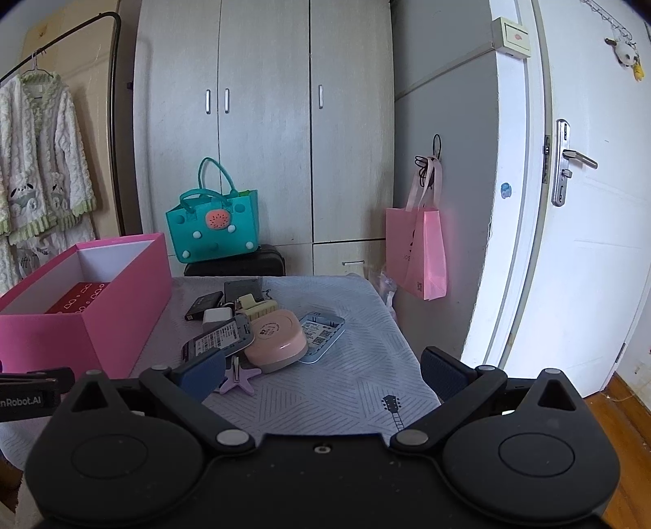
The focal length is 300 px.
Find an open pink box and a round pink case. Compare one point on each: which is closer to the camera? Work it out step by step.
Open pink box: pixel (101, 309), depth ≈ 25.1 cm
Round pink case: pixel (279, 337), depth ≈ 33.2 cm
Depths: 25.1 < 33.2
Closer to the camera: open pink box
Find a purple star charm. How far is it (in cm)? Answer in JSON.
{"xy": [241, 376], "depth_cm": 31.0}
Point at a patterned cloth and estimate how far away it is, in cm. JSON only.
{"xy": [346, 390], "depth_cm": 29.9}
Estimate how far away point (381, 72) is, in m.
1.025
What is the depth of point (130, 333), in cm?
31.1
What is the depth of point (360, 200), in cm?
124.3
